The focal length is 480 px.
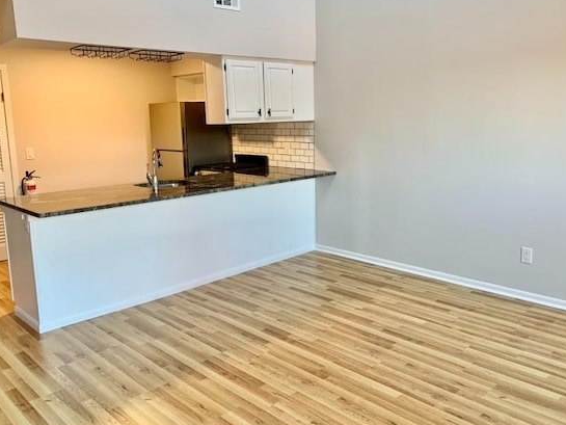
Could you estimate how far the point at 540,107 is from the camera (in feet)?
11.4

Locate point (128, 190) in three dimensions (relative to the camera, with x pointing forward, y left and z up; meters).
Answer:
(4.15, 1.31, 0.19)

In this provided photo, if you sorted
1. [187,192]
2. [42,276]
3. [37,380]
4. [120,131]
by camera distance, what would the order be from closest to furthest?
[37,380] < [42,276] < [187,192] < [120,131]

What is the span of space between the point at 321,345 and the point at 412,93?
236 cm

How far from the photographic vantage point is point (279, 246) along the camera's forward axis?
4.97 metres

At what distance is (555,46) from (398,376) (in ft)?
8.28

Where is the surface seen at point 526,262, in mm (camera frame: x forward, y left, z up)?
(3725, -1889, -387)

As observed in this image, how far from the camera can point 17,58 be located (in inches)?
200

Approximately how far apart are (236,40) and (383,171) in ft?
5.93

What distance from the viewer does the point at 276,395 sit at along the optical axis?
2591mm

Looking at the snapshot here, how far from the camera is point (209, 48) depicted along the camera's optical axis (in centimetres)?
408

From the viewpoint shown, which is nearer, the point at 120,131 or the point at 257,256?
the point at 257,256

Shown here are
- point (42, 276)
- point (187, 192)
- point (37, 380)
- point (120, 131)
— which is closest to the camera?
point (37, 380)

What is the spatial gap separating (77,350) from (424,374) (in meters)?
2.15

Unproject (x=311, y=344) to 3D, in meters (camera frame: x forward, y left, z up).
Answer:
(3.15, -0.18, -0.85)

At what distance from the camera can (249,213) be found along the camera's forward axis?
181 inches

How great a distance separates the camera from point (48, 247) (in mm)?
3396

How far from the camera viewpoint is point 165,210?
3.96 metres

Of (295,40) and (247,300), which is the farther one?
(295,40)

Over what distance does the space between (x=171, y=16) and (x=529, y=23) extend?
2.68 m

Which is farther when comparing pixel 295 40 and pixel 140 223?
pixel 295 40

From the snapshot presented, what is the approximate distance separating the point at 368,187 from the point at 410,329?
1753 millimetres

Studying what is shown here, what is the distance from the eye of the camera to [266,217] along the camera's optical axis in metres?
4.77
